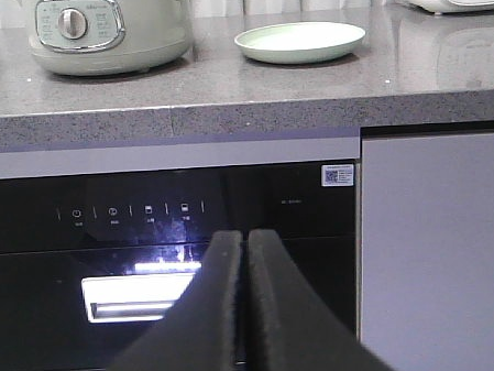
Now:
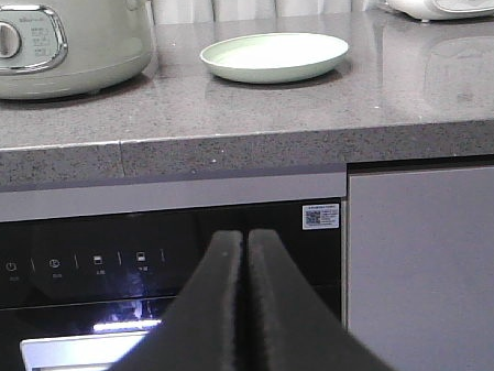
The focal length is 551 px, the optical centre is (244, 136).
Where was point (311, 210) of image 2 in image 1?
[330, 170]
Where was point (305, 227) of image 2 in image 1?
[324, 184]
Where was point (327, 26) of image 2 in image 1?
[348, 19]
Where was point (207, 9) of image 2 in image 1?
[238, 3]
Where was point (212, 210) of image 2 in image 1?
[246, 168]
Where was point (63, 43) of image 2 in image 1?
[121, 27]
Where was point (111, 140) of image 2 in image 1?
[163, 105]
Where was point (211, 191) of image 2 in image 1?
[245, 151]
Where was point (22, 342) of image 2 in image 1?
[83, 280]
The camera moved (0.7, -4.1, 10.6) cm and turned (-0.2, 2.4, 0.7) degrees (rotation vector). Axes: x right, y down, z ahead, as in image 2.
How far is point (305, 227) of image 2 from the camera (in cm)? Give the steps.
Same point in image 1: (324, 184)
Lens distortion: small
With the camera's turn undone = (324, 184) rotated by (0.2, -2.4, -0.7) degrees = (301, 181)
Shift in y = 181 - 227 = -46 px
Pixels from centre = 181 - 136 = 45 px
Depth = (focal length × move down - pixels from centre × move ahead) / shift = (551 × (-4.1) - 45 × 10.6) / (-46) = (-2259.1 - 477) / (-46) = -2736.1 / (-46) = 59.5 cm
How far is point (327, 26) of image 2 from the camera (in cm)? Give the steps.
Same point in image 1: (348, 19)
Lens distortion: small
With the camera's turn undone = (348, 19) rotated by (0.2, -2.4, -0.7) degrees = (323, 17)
Shift in y = 17 - 26 = -9 px, too small to triangulate
Estimated depth ≈ 100.2 cm
